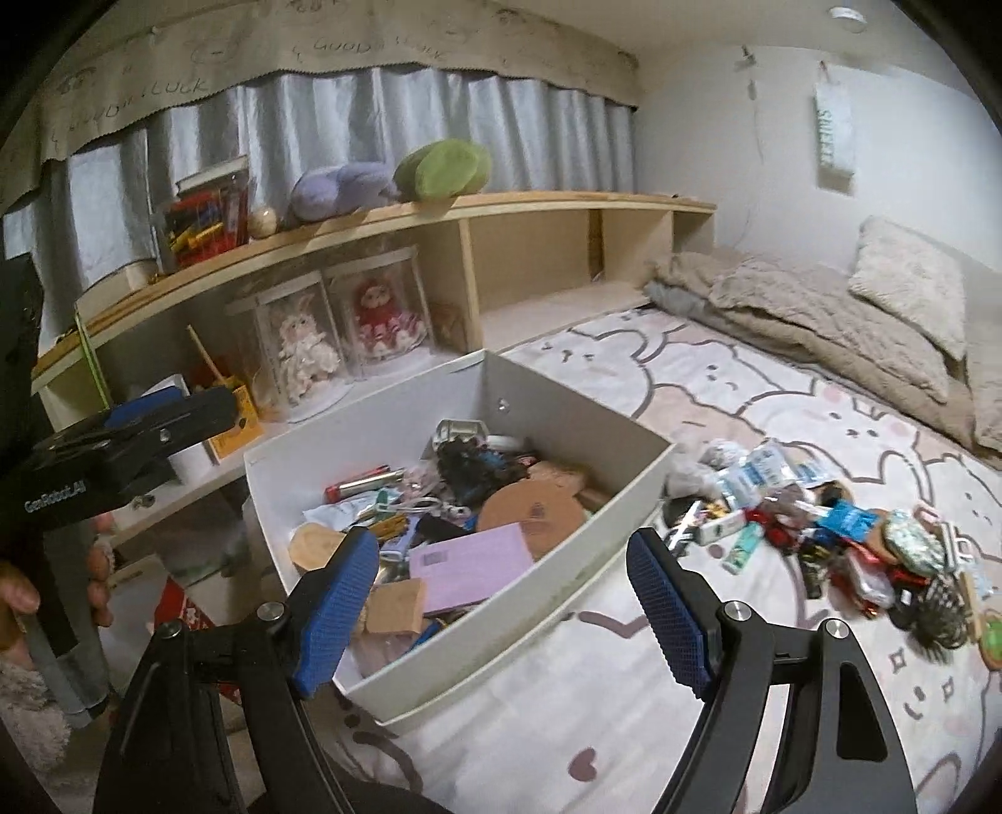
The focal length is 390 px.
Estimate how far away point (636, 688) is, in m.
0.235
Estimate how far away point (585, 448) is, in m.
0.393
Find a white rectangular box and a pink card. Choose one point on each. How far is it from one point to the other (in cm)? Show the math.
White rectangular box: at (583, 426), depth ≈ 38.3 cm
Pink card: at (470, 567), depth ≈ 27.7 cm
Gap across the image ≈ 14.9 cm
Depth gap = 38.3 − 27.7 = 10.6 cm
Straight-line distance = √(gap across the image² + depth gap²) = √(14.9² + 10.6²) = 18.3 cm
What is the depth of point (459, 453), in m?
0.374
